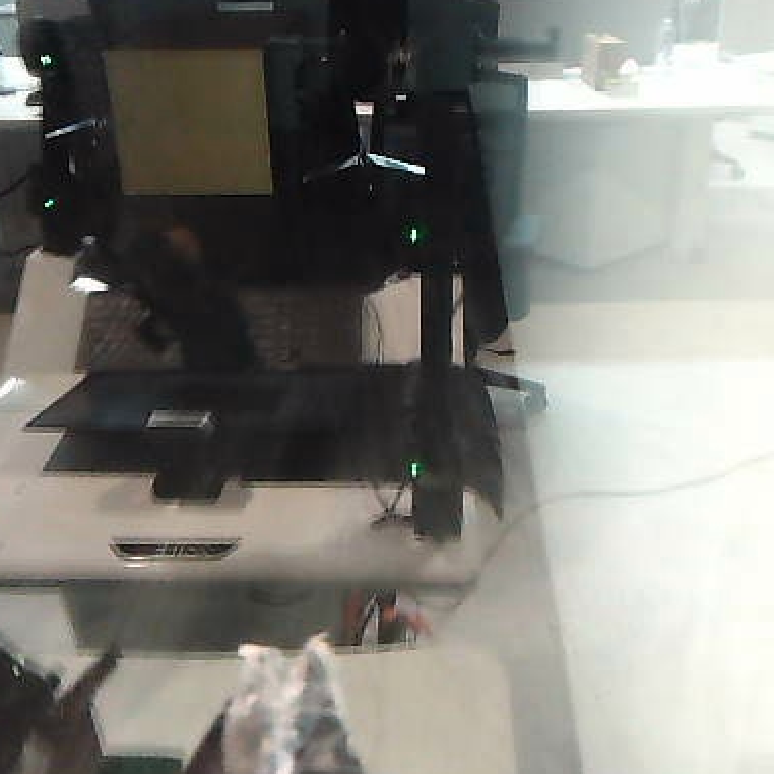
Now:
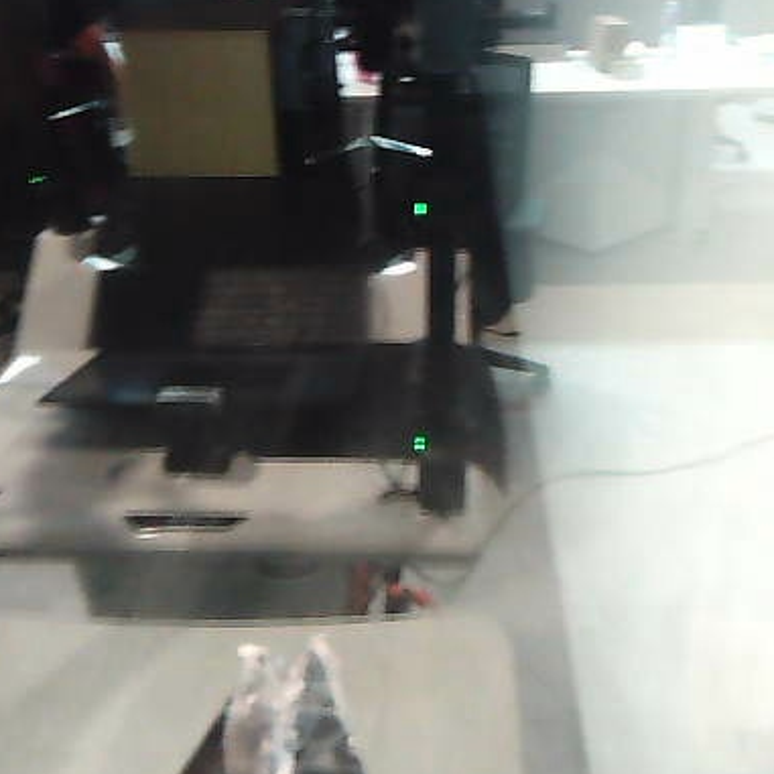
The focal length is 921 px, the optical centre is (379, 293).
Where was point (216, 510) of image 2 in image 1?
[206, 537]
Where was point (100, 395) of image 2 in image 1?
[87, 419]
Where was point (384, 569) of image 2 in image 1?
[379, 595]
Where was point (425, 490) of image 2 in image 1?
[420, 516]
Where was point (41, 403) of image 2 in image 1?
[27, 428]
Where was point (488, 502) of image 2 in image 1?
[484, 526]
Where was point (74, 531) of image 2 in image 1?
[61, 559]
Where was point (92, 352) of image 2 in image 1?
[80, 375]
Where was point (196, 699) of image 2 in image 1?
[185, 732]
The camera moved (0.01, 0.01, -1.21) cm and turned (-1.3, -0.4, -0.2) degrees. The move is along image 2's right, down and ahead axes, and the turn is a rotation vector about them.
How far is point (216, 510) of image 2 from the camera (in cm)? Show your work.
Same point in image 1: (206, 537)
Lens distortion: small
With the camera's turn undone = (206, 537) rotated by (1.3, 0.4, 0.2) degrees = (213, 514)
Shift in y = 514 - 510 = 4 px, too small to triangulate
Depth by eye ≈ 110.0 cm
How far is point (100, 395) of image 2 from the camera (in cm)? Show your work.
Same point in image 1: (87, 419)
Lens distortion: small
With the camera's turn undone = (87, 419) rotated by (1.3, 0.4, 0.2) degrees = (94, 397)
Shift in x = 94 - 100 = -6 px, too small to triangulate
Depth by eye ≈ 126.6 cm
